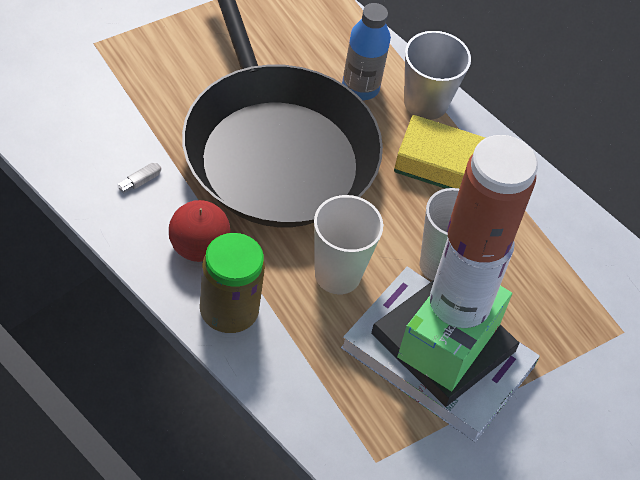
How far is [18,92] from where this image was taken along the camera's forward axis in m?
1.761

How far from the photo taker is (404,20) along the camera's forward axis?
3164 millimetres

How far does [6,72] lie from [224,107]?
0.906 ft

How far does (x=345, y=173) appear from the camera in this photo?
1.738 metres

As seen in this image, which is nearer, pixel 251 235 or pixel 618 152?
pixel 251 235

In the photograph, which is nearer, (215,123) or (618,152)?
(215,123)

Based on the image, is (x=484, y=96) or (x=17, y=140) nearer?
(x=17, y=140)

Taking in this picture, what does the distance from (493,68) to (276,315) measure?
5.313 ft

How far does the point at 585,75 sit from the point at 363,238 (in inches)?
64.21

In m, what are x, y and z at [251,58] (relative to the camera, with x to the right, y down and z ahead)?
(-0.085, -0.225, 1.771)

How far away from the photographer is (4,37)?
1810 millimetres

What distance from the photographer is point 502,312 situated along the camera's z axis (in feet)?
5.071

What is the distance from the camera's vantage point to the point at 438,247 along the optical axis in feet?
5.259

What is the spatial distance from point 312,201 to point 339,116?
0.130m

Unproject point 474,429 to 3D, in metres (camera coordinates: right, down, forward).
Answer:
(0.166, 0.203, 1.533)

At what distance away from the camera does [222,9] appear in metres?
1.802

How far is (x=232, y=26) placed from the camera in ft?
5.866
